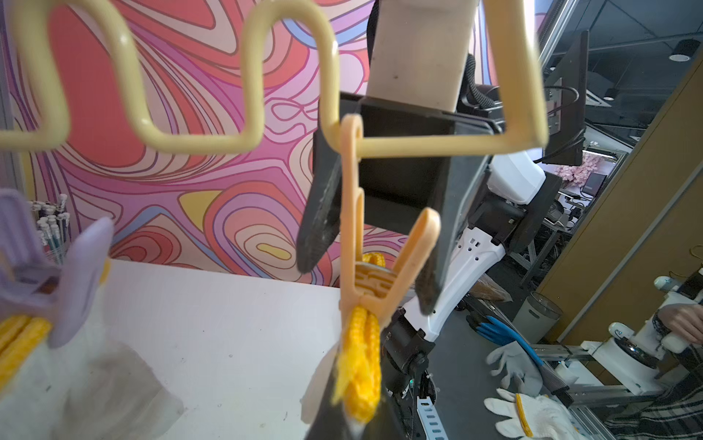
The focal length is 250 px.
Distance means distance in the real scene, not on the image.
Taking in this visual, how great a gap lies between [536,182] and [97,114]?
2.577 feet

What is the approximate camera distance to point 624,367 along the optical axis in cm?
70.6

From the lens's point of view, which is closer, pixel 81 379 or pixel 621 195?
pixel 81 379

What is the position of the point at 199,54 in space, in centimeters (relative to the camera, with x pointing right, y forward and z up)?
(-29.0, 46.2, 28.6)

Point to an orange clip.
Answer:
(356, 213)

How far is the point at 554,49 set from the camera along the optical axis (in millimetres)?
584

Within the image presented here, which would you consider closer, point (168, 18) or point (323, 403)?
point (323, 403)

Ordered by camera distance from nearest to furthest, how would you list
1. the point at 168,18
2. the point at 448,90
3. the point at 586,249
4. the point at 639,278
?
the point at 448,90 → the point at 168,18 → the point at 639,278 → the point at 586,249

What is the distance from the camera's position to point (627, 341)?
73.3cm

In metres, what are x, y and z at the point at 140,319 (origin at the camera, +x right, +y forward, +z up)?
(-0.381, 0.439, -0.173)

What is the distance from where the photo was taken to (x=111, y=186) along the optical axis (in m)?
0.525

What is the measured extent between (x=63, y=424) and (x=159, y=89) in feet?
1.621

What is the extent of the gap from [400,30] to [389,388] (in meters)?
0.512

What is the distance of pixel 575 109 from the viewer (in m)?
0.493

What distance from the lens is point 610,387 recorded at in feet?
2.165

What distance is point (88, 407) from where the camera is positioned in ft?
1.029

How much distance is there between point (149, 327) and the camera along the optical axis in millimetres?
431

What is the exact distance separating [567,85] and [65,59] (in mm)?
964
